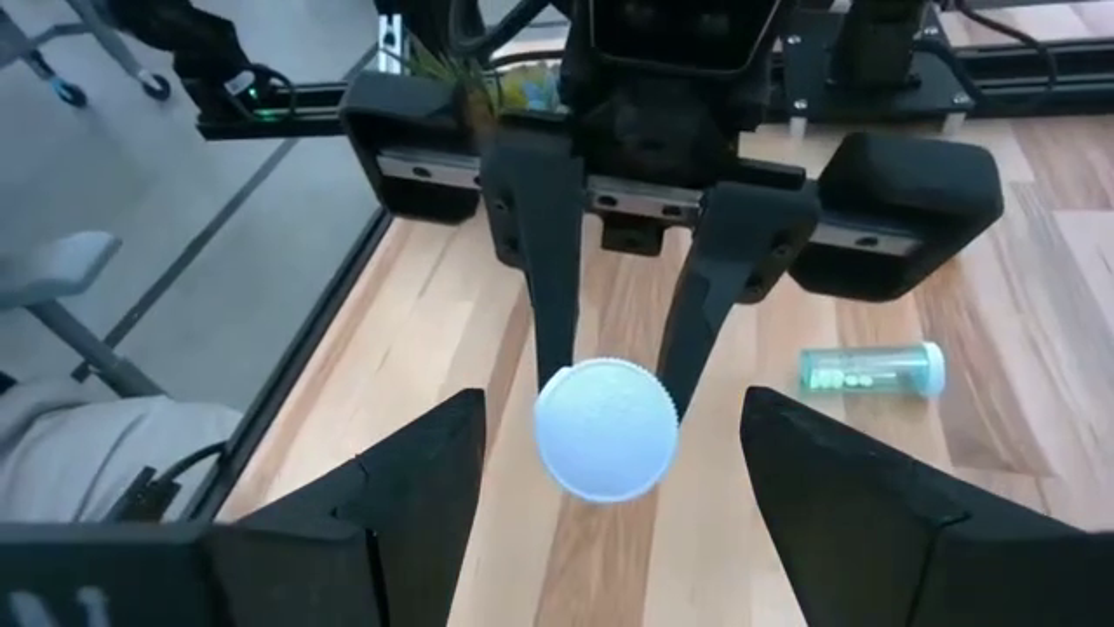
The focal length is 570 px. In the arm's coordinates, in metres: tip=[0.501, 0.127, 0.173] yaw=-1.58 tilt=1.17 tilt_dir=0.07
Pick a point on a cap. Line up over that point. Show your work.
Cap: pixel (604, 410)
Going straight down, the gripper lands at: (618, 413)
Offset right in the picture: about -0.002 m
Offset up in the picture: about -0.004 m
Picture right, in the arm's axes = (cos(yaw), sin(yaw)) = (cos(-1.58), sin(-1.58)) = (-0.009, -1.000)
Picture up, in the arm's axes = (-sin(yaw), cos(yaw)) = (1.000, -0.009)
Move = offset right * picture right + offset up * picture up = -0.002 * (-0.009, -1.000) + (-0.004) * (1.000, -0.009) = (-0.004, 0.002) m
Target = tip + move = (0.501, 0.127) + (-0.004, 0.002) = (0.497, 0.129) m
Distance to move = sqrt((-0.004)^2 + 0.002^2) = 0.004 m
Already lined up (within 0.02 m)? 0.004 < 0.02, so yes
